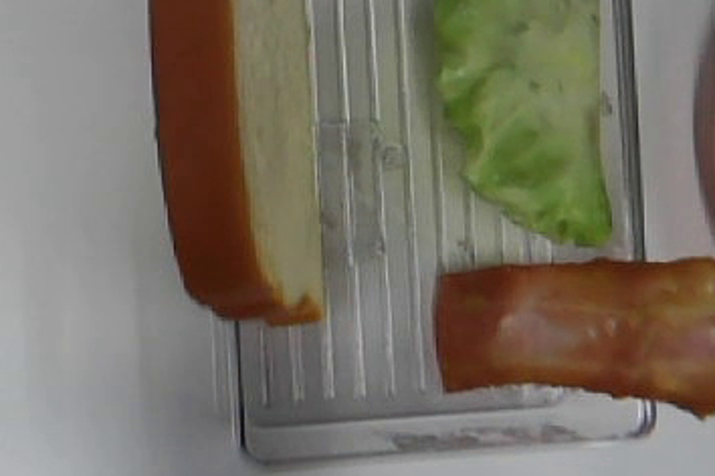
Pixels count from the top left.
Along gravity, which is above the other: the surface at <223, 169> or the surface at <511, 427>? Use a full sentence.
The one that's higher is the surface at <223, 169>.
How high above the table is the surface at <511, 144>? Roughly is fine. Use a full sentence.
The surface at <511, 144> is 5 centimetres above the table.
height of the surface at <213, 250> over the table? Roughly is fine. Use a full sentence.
Measured up from the table, the surface at <213, 250> is at 12 centimetres.
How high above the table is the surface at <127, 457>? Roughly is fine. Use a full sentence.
Relative to the table, the height of the surface at <127, 457> is 0 centimetres.
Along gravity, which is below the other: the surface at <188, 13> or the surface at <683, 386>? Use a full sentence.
Of the surface at <188, 13> and the surface at <683, 386>, the surface at <683, 386> is lower.
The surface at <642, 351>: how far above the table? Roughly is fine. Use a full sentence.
Relative to the table, the height of the surface at <642, 351> is 5 centimetres.
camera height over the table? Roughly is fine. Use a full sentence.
The camera is 34 centimetres above the table.
